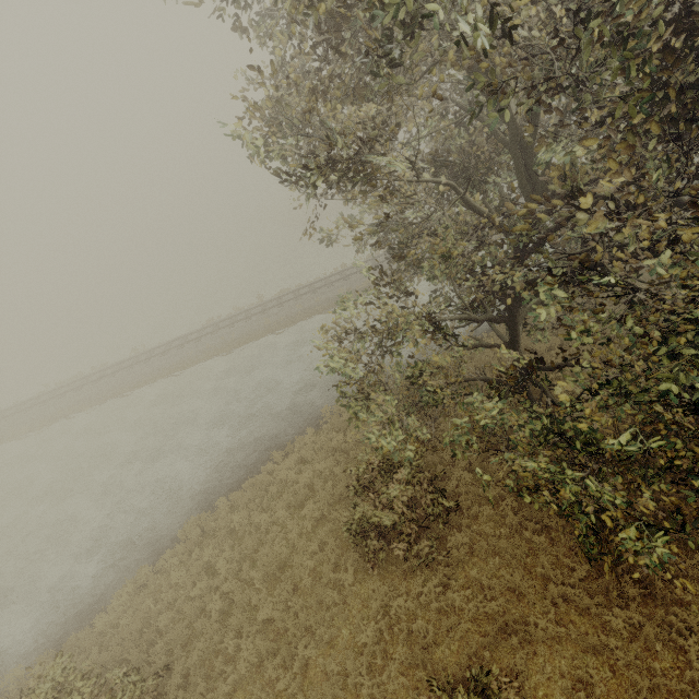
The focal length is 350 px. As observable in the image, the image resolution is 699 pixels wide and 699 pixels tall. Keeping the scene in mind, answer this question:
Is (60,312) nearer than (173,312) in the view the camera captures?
No

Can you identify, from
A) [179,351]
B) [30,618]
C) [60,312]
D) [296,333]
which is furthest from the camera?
[60,312]

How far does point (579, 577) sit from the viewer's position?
328 inches

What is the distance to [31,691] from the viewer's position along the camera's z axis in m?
8.05

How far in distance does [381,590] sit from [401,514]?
195 cm

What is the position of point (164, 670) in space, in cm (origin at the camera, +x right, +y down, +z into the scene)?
(-473, 820, 894)

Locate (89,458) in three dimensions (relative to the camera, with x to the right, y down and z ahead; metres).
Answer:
(-15.31, 6.39, 20.55)

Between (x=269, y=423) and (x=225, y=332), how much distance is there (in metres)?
12.4

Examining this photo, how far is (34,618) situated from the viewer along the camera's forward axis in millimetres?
12656

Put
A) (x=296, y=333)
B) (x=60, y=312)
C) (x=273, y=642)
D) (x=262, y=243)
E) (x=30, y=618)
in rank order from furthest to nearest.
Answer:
1. (x=60, y=312)
2. (x=262, y=243)
3. (x=296, y=333)
4. (x=30, y=618)
5. (x=273, y=642)

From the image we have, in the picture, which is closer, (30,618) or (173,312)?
(30,618)

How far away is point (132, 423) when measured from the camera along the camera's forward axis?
2220 centimetres

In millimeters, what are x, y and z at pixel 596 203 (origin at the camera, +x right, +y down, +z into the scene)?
(4451, -2624, 6289)

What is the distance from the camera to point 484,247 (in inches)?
354

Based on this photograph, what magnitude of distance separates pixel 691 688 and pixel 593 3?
1102 cm

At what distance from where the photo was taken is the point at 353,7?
476 cm

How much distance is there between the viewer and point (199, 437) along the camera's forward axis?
18.5 metres

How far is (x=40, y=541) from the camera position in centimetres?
1603

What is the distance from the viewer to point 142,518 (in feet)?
49.1

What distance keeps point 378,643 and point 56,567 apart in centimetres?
1411

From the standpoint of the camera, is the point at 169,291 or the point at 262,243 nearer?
the point at 169,291

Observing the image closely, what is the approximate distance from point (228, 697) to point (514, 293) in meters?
12.6
